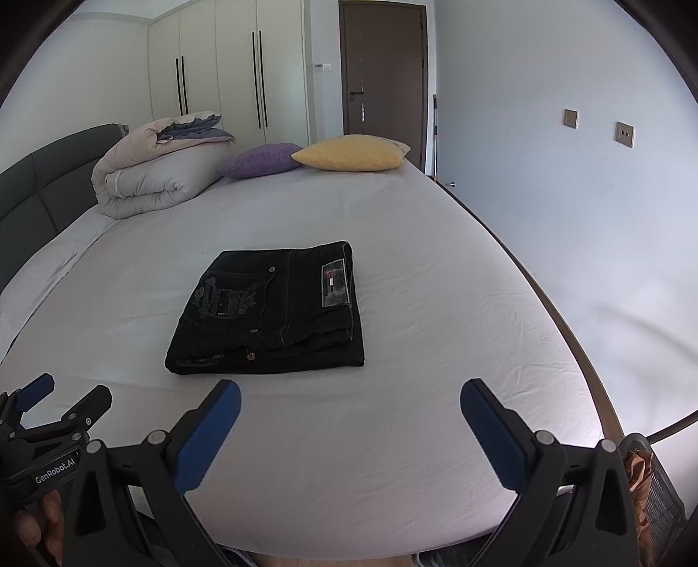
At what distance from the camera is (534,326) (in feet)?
1.105

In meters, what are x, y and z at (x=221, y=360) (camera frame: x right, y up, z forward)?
(-0.163, -0.075, 0.307)

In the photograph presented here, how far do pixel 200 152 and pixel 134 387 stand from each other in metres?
1.167

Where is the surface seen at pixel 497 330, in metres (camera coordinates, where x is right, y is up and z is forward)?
(0.214, -0.042, 0.341)

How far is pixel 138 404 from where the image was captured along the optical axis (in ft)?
0.891

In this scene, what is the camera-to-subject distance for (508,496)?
0.587 ft

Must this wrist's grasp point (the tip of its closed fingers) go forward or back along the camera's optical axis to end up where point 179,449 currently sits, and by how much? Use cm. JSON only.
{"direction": "back", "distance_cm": 6.7}

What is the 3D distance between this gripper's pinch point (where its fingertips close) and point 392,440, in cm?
16.6

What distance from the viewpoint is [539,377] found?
0.893ft

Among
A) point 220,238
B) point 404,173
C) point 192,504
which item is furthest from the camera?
point 404,173

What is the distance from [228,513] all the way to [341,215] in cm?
65.1

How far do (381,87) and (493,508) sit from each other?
3324 millimetres

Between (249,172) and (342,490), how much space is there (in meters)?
1.240

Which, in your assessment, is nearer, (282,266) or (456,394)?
(456,394)

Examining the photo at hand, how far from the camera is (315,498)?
0.668 ft

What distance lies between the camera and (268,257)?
18.43 inches

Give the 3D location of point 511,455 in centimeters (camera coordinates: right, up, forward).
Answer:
(5.5, -5.2, 6.7)

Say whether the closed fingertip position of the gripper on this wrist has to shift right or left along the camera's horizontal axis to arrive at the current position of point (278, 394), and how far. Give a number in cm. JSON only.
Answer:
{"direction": "left", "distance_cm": 8.4}

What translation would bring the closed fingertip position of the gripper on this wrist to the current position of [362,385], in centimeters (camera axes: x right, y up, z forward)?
(1.5, -6.1, 17.2)

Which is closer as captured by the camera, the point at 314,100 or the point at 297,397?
the point at 297,397

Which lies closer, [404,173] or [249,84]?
[404,173]

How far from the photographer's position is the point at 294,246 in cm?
55.7

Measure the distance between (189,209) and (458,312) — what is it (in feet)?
3.258

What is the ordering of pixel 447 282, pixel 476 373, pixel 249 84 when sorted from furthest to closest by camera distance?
pixel 249 84 → pixel 447 282 → pixel 476 373

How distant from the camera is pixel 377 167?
953mm

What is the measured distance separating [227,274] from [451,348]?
382 mm

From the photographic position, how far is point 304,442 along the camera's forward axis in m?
0.251
